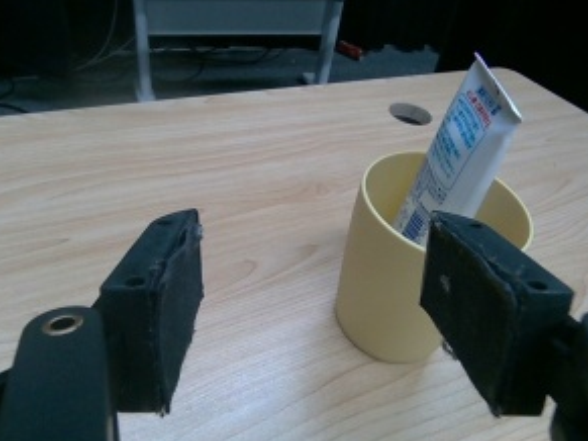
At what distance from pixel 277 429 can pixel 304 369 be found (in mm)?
38

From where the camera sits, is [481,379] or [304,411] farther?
[304,411]

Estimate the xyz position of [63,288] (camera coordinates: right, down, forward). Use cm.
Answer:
(-14.4, 4.2, 26.6)

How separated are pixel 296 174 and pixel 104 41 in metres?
1.666

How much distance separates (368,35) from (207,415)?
7.786 feet

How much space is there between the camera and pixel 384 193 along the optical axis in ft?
0.859

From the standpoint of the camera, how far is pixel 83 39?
1.675 metres

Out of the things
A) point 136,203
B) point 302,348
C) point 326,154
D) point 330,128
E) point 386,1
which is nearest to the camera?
point 302,348

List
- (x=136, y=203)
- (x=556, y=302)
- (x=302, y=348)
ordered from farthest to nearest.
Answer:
(x=136, y=203)
(x=302, y=348)
(x=556, y=302)

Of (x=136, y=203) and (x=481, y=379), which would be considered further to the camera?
(x=136, y=203)

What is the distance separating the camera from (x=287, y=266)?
310 mm

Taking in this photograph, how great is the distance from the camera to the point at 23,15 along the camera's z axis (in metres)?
1.299

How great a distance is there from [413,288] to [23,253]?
24.6 cm

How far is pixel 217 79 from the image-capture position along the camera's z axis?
1829 millimetres

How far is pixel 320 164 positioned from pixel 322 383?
8.37 inches

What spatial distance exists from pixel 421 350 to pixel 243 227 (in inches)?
5.96

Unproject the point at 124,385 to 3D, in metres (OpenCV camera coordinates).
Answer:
(-0.029, 0.028, 0.072)

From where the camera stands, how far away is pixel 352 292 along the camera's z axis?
0.250m

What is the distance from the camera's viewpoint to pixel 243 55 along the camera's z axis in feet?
6.702

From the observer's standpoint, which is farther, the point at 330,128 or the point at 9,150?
the point at 330,128

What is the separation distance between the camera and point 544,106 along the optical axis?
1.888ft

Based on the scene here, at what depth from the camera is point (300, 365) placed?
0.256m

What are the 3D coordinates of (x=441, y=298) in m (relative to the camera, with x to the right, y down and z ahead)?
(0.031, 0.017, 0.095)
